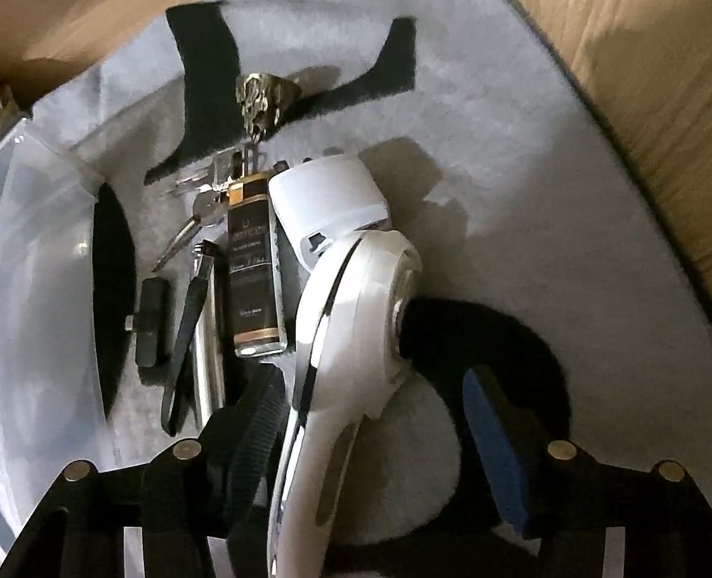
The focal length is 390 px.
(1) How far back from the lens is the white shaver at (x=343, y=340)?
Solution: 4.3 inches.
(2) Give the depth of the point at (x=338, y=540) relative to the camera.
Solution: 4.9 inches.
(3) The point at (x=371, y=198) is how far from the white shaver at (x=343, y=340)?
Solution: 1.9 inches.
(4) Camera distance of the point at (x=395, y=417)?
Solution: 5.2 inches.
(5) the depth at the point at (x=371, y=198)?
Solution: 4.9 inches.
